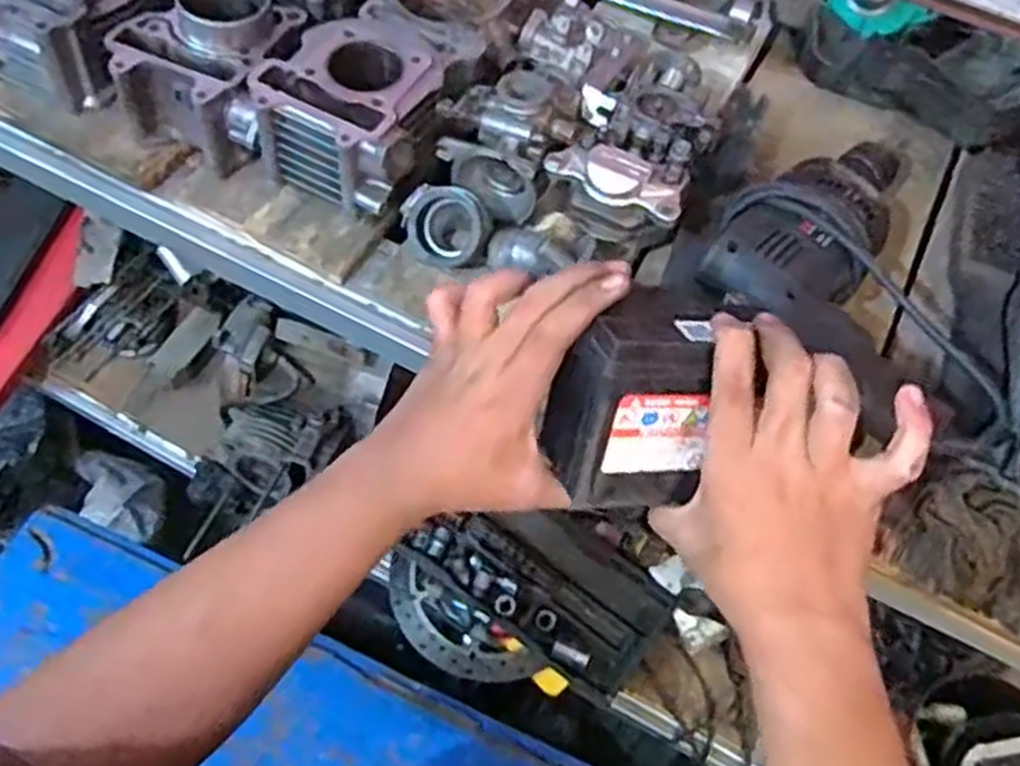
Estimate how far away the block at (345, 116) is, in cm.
62.1
